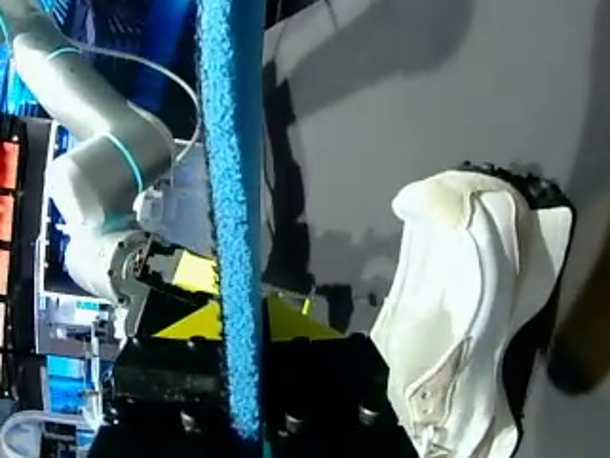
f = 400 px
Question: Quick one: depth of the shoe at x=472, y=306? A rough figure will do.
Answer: roughly 21 cm

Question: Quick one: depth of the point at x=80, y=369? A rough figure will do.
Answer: roughly 551 cm

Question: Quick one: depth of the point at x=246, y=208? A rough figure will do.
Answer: roughly 6 cm

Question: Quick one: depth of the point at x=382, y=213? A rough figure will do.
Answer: roughly 42 cm

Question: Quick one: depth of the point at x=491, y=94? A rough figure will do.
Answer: roughly 30 cm

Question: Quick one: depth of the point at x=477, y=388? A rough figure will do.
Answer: roughly 22 cm

